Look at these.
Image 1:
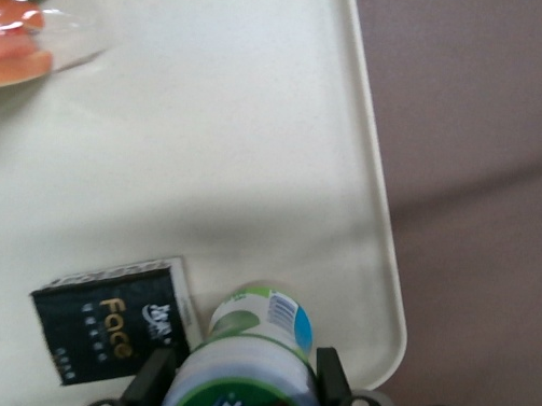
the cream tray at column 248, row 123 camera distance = 21.0 cm.
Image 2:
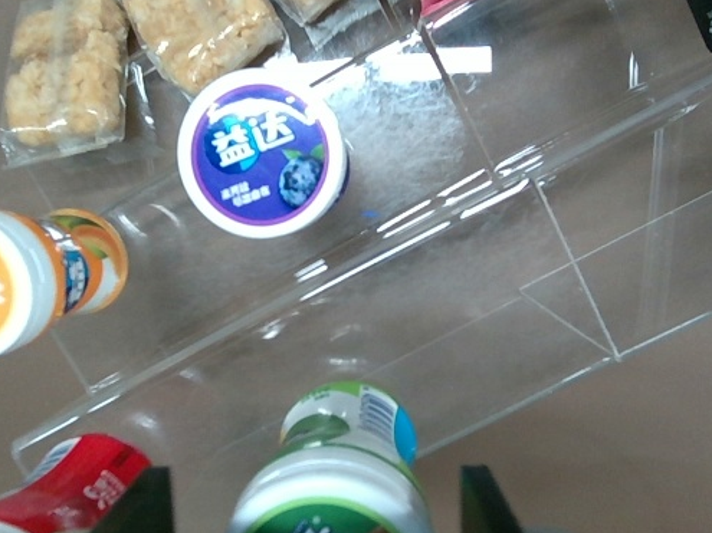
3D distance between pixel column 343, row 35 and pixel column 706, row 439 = 34.1 cm.
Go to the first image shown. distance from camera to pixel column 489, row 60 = 20.5 cm.
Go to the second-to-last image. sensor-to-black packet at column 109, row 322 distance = 20.3 cm.
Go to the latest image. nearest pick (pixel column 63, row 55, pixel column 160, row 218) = Pixel column 63, row 55.
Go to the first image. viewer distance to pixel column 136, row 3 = 20.2 cm.
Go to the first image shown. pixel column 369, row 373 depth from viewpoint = 22.9 cm.
